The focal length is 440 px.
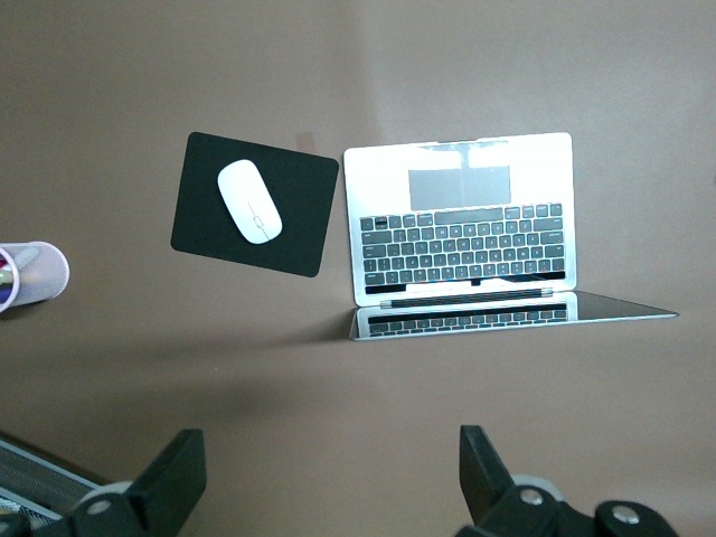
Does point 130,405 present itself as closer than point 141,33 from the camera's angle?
No

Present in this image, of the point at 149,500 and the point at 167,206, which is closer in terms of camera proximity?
the point at 149,500

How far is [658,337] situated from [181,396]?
67.1 cm

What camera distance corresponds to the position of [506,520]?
0.096 meters

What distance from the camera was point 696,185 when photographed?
1.904 ft

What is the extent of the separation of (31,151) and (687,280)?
2.990 feet

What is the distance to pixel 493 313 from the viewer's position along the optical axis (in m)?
0.462

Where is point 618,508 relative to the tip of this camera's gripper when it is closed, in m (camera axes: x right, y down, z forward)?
(0.069, -0.009, -0.067)

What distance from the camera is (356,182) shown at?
57.8cm

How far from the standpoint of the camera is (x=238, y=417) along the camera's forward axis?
609 mm

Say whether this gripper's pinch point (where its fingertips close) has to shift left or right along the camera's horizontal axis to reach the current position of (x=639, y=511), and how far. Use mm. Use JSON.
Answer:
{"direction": "right", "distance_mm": 71}

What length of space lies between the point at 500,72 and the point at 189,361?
1.895 feet

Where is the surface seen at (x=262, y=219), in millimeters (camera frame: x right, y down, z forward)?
(-130, -70, 567)

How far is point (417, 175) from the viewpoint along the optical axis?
57.6cm

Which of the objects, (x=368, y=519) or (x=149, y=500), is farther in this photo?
(x=368, y=519)

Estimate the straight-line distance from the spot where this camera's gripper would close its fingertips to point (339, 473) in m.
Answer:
0.503

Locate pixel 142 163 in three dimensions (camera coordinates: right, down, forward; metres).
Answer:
(-0.296, -0.148, 0.583)

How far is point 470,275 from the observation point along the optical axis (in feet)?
1.922

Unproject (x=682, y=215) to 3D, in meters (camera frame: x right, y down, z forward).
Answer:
(0.437, -0.079, 0.584)

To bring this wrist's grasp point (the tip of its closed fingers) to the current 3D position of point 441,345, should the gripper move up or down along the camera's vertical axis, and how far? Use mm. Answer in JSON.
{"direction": "down", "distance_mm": 37}

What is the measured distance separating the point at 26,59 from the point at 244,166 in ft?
1.067

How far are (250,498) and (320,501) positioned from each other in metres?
0.101

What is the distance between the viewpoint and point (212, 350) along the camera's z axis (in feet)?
1.976

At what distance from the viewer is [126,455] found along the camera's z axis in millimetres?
614

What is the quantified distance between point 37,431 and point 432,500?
1.875 ft
